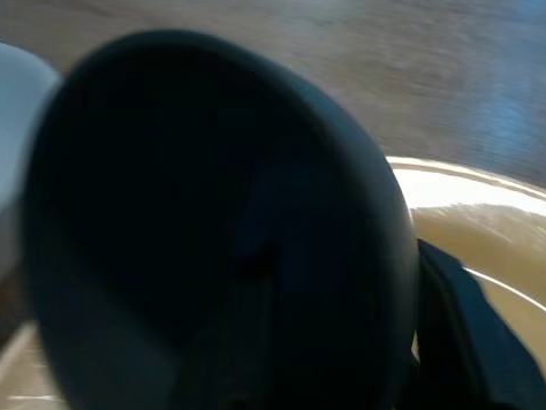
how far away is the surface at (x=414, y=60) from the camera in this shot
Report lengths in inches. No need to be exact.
11 in

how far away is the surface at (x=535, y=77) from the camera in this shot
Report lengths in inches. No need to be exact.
11 in

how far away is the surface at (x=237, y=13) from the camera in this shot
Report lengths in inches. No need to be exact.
13 in

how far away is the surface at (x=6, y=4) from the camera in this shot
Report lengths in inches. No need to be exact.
14 in

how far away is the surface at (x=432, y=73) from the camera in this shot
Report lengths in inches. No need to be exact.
11 in

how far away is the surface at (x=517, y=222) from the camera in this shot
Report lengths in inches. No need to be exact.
7 in

